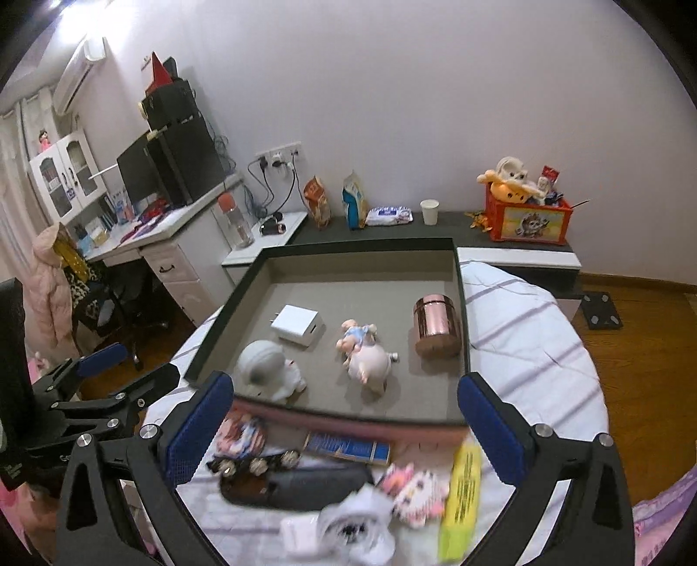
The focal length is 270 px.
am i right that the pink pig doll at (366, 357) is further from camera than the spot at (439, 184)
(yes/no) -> no
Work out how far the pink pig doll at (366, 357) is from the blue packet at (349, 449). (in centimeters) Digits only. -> 8.5
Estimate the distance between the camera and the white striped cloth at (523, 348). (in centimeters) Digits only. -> 24.0
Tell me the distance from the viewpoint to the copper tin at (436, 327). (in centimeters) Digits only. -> 24.1
